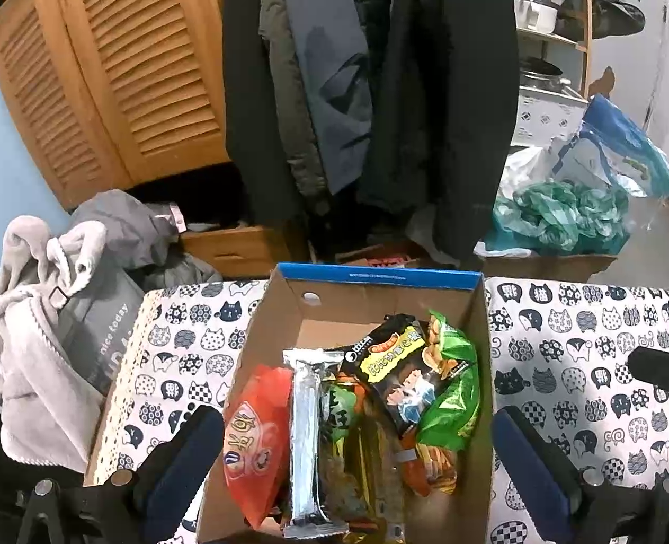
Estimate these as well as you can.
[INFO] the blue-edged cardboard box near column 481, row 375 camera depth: 27 centimetres.
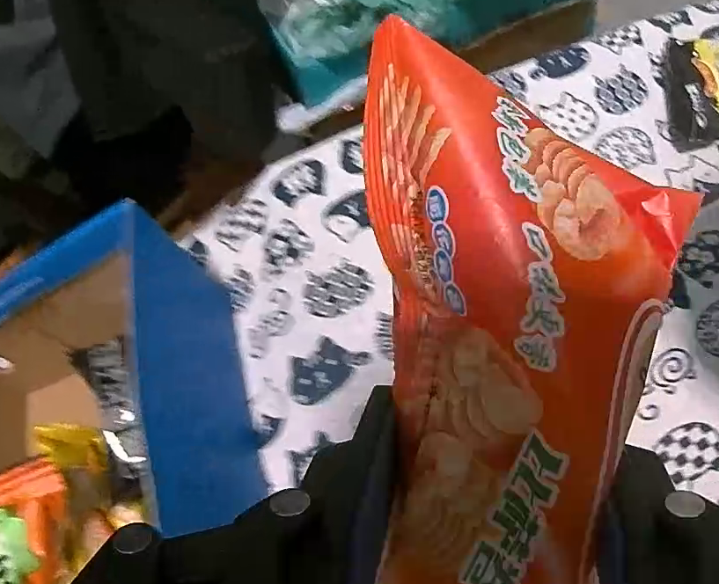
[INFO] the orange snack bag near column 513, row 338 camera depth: 8 centimetres.
